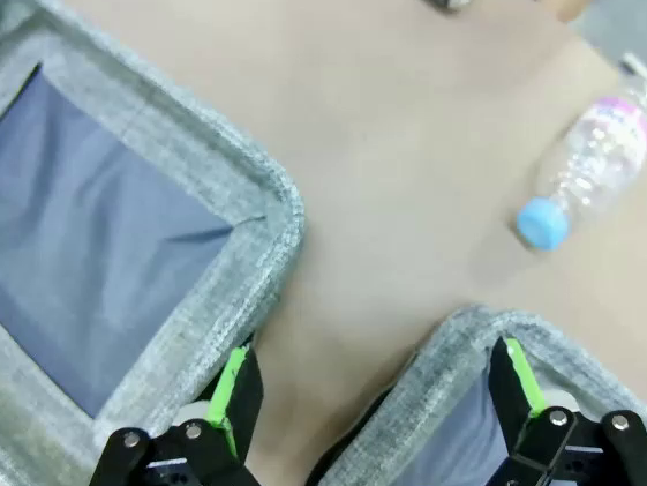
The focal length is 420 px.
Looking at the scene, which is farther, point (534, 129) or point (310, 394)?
point (534, 129)

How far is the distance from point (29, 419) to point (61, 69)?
24.2 centimetres

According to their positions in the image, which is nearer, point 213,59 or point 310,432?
point 310,432

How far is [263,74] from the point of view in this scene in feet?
0.870

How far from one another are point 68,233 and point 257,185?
130 mm

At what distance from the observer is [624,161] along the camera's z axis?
225 mm

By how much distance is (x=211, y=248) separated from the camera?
242mm

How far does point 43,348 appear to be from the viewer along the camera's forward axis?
230 millimetres

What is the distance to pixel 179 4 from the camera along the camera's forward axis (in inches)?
10.62

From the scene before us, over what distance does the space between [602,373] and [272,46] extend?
0.285 metres

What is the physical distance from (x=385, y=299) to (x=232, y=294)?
0.090 m

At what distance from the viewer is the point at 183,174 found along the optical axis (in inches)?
9.69

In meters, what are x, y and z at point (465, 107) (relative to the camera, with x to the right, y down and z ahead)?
(0.097, -0.093, 0.271)

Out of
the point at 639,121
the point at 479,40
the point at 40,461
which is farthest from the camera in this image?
the point at 479,40

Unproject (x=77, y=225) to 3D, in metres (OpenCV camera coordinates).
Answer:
(-0.157, -0.011, 0.241)

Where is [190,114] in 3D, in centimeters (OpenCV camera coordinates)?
(-6.4, -6.2, 19.3)

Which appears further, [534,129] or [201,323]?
[534,129]

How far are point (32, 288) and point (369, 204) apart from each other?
0.228 m

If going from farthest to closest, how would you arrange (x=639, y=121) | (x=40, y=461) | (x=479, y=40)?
1. (x=479, y=40)
2. (x=639, y=121)
3. (x=40, y=461)

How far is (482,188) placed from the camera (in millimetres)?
264

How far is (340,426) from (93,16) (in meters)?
0.345

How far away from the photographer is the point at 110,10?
0.875ft

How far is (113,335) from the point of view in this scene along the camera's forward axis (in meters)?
0.234
